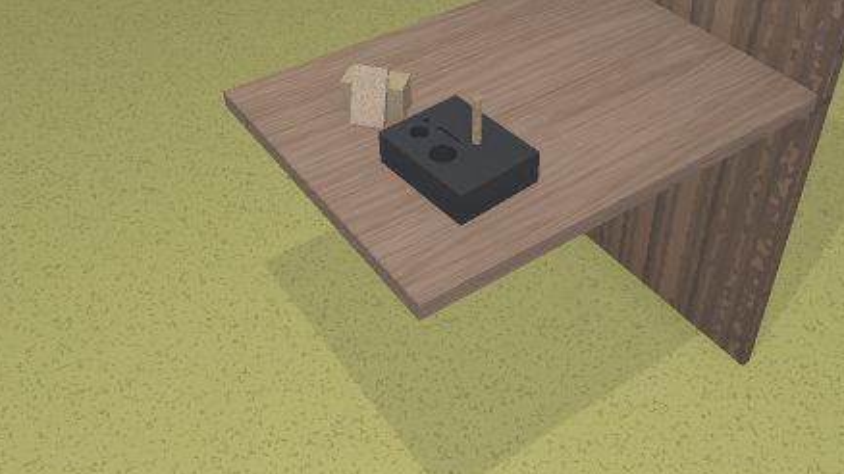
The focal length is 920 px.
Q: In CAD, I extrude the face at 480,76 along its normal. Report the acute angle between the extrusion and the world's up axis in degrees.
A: 0
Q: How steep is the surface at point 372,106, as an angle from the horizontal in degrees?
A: 68
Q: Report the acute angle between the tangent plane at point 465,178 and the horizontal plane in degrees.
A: 1
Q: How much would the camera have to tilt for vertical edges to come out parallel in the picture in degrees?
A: 44
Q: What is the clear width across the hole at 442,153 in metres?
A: 0.04
